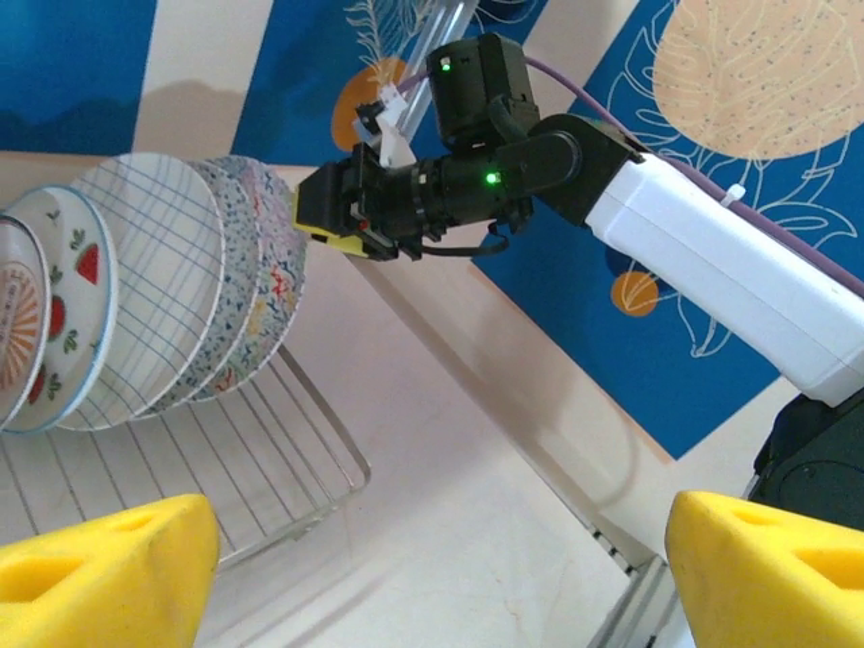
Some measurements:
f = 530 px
Input: Looking at a transparency of this image from the side where it reads correctly, is the squiggle-patterned plate at (281, 290) to the right or left?
Output: Left
Input: Within the frame, could more equal-width items be lined up side by side to the right of the squiggle-patterned plate at (281, 290) than to its left?
Output: Yes
